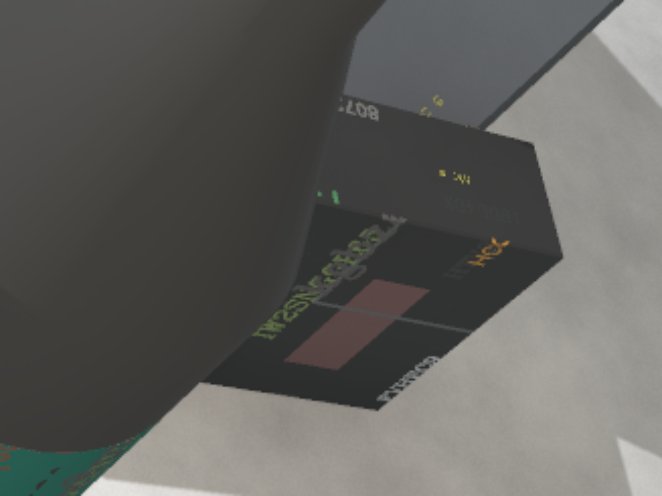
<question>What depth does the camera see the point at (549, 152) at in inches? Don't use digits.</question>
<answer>twenty-eight inches</answer>
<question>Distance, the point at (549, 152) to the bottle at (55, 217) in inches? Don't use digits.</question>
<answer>seventeen inches</answer>
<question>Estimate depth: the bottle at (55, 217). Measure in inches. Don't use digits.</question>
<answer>twelve inches</answer>
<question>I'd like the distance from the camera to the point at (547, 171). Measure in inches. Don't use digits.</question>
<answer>twenty-eight inches</answer>
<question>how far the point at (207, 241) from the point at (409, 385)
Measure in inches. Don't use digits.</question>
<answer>twelve inches</answer>
